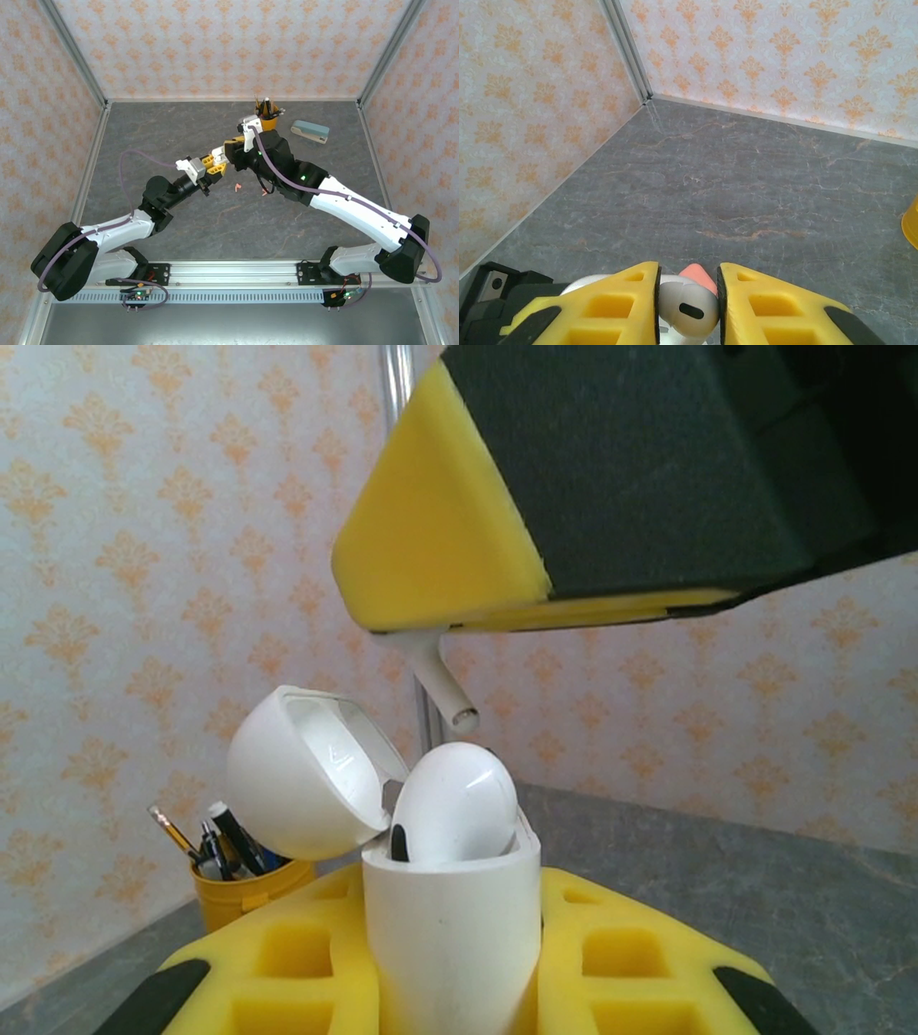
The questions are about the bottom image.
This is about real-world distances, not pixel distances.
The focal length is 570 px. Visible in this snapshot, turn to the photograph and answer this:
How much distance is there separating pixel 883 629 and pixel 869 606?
26mm

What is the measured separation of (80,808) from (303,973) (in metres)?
0.568

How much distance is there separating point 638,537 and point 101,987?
573 mm

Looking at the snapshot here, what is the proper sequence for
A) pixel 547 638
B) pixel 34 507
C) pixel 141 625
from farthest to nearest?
pixel 547 638, pixel 141 625, pixel 34 507

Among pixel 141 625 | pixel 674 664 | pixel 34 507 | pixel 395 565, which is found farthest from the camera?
pixel 674 664

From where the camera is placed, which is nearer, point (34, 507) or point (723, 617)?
point (34, 507)

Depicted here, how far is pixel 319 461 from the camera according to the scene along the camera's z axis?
0.727 metres

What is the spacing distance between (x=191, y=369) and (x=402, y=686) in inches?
19.22

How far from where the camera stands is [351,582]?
0.097m

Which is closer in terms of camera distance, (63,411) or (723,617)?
(63,411)

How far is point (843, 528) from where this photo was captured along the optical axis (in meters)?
0.076

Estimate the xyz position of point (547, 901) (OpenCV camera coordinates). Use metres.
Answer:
(0.013, 0.028, 0.075)

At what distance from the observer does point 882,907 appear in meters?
0.481

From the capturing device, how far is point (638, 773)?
0.759 meters

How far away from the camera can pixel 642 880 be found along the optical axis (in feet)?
1.803

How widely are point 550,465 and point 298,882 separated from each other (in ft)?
1.349

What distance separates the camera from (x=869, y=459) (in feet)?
0.245

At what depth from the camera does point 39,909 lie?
0.504m

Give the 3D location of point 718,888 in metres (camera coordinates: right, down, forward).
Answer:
(0.250, 0.185, 0.524)

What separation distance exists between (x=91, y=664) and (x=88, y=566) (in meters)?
0.091

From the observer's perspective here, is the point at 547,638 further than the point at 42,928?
Yes

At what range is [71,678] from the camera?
51.3 cm

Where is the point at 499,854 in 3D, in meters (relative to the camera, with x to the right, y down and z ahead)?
(0.006, 0.019, 0.067)
